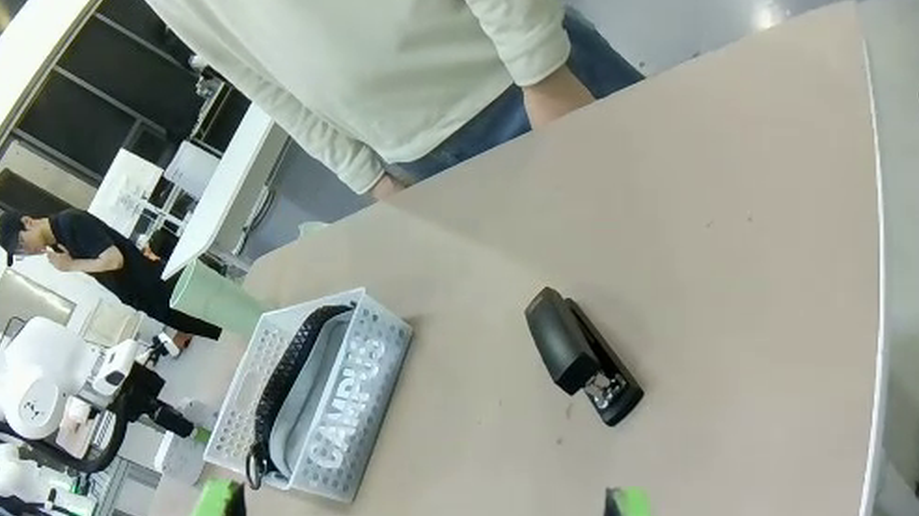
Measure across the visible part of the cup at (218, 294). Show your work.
True size ≈ 7.8 cm
Edges: (204, 320), (228, 278)
Apparent size = √((228 − 204)² + (320 − 278)²) = 48 px
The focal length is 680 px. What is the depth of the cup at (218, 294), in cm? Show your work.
Depth = focal length × true size / apparent size = 680 × 7.8 / 48 = 110.5 cm
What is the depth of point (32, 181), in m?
6.223
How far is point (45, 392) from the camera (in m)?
0.885
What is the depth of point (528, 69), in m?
0.610
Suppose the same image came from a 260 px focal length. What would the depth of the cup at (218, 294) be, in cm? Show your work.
Depth = focal length × true size / apparent size = 260 × 7.8 / 48 = 42.2 cm
